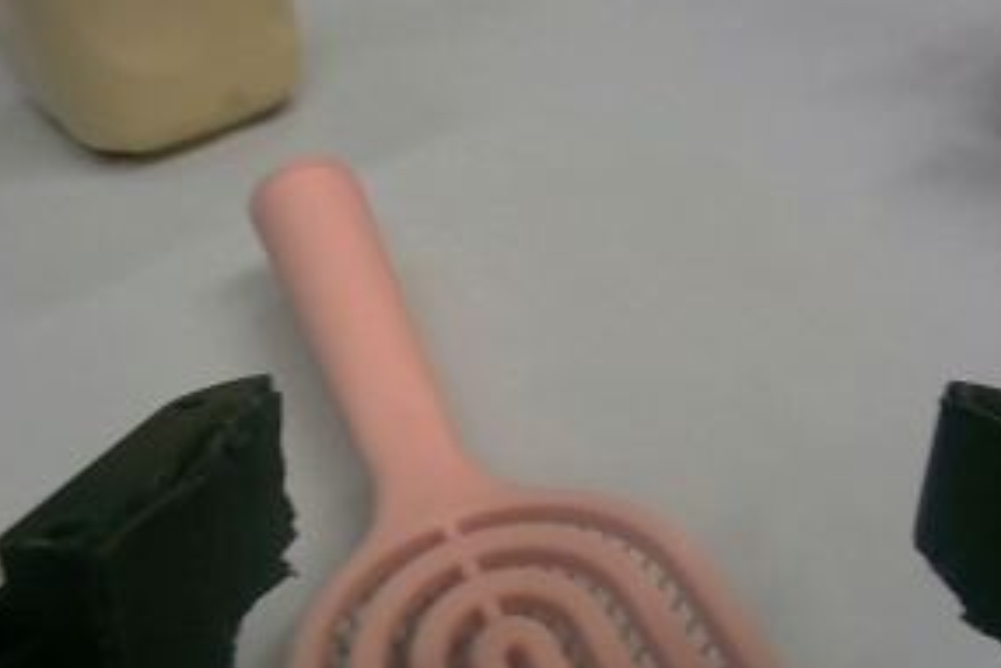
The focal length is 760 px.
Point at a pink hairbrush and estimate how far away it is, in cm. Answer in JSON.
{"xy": [533, 666], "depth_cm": 12.4}
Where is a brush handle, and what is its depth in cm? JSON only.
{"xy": [313, 218], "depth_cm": 18.8}
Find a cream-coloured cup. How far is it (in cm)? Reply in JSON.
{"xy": [152, 54], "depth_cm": 23.1}
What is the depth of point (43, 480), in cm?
17.5
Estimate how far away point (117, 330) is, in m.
0.206
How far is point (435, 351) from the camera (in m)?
0.209
